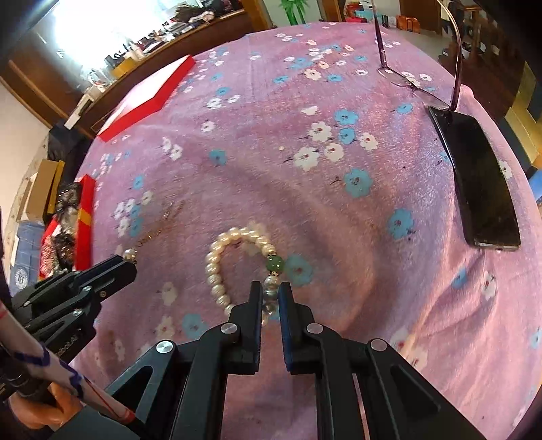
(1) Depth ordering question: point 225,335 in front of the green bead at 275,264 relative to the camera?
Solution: yes
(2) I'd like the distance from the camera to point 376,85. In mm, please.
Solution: 183 mm
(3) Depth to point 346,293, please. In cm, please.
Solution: 12.5 cm
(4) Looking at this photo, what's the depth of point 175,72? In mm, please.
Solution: 340 mm
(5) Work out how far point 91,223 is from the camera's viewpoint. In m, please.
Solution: 0.260 m
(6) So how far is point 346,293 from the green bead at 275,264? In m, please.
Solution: 0.053 m
